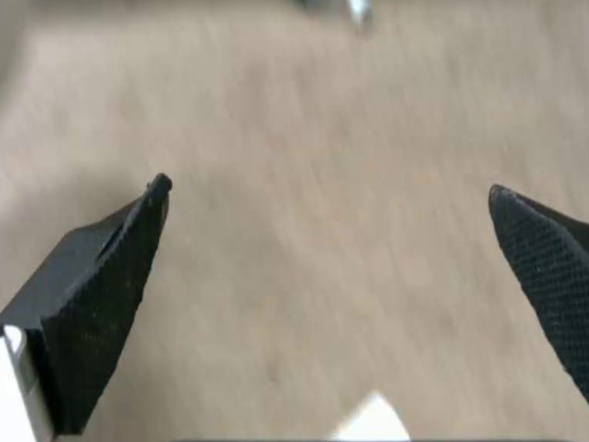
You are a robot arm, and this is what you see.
I'd like the distance from the camera to the point at <74, 389>.
Seen from the camera, the point at <74, 389> lies at a depth of 77 millimeters.
does the point at <84, 249> exceed 43 millimeters in distance from the camera
Yes or no?
Yes.
Not the pixel distance, the real one: how far is the point at <42, 380> from the point at <53, 379>?
A straight line from the point at <42, 380> to the point at <53, 379> would be 2 millimeters long.
